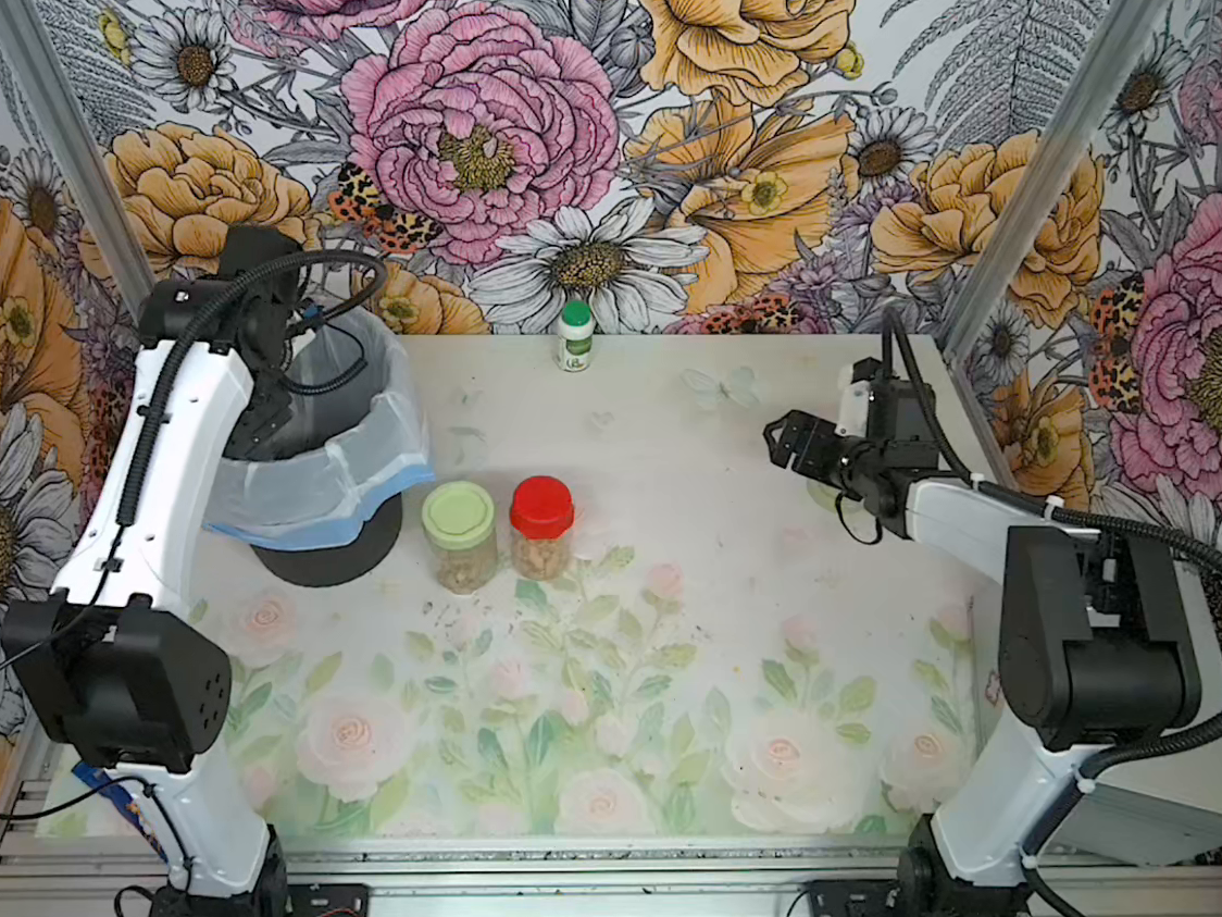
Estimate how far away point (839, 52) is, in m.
0.941
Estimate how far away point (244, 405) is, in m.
0.569
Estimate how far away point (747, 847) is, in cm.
82.1
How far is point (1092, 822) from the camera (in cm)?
70.1
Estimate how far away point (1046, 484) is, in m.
1.062
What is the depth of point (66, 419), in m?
1.014
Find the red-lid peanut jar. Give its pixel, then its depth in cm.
(541, 506), 92.8 cm
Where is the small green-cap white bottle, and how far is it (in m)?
(576, 321), 1.133 m
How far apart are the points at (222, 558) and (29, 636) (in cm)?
56.0
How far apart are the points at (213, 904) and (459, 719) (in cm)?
30.2
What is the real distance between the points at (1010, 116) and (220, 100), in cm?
95.4
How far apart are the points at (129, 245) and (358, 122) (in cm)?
36.9
